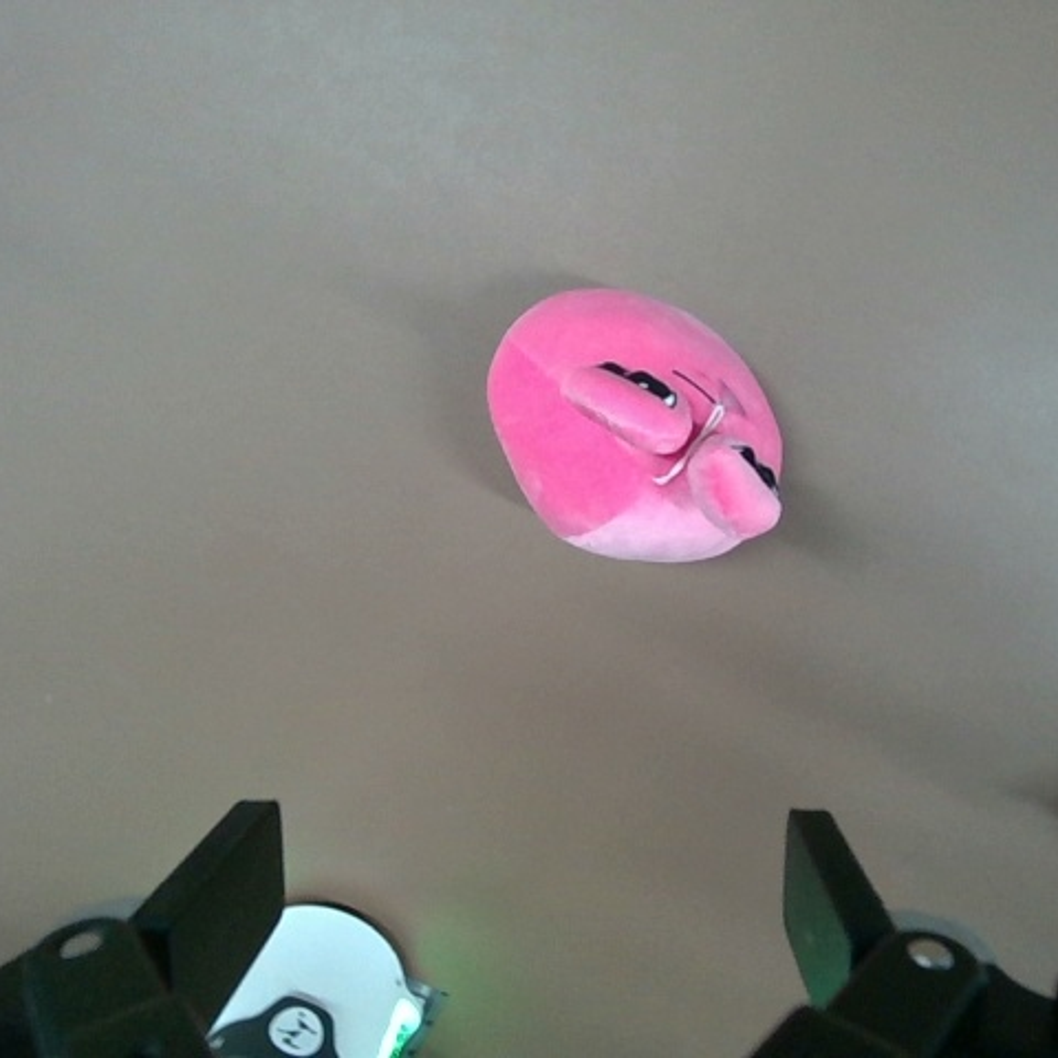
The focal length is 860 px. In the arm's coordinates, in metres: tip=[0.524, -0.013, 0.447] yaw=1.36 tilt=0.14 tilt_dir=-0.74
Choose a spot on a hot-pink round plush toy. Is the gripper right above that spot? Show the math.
Hot-pink round plush toy: at (638, 428)
Going straight down, the gripper lands at: (609, 531)
Offset right in the picture ≈ 0.016 m
Offset up in the picture ≈ 0.062 m
Picture right, in the arm's axes = (cos(yaw), sin(yaw)) = (cos(1.36), sin(1.36)) = (0.209, 0.978)
Picture up, in the arm's axes = (-sin(yaw), cos(yaw)) = (-0.978, 0.209)
Move = offset right × picture right + offset up × picture up = 0.016 × (0.209, 0.978) + 0.062 × (-0.978, 0.209) = (-0.057, 0.029) m
Target = tip + move = (0.524, -0.013) + (-0.057, 0.029) = (0.467, 0.016) m
Length of the move = √((-0.057)² + 0.029²) = 0.064 m
Lined up (within 0.02 m)? 0.064 ≥ 0.02, so no
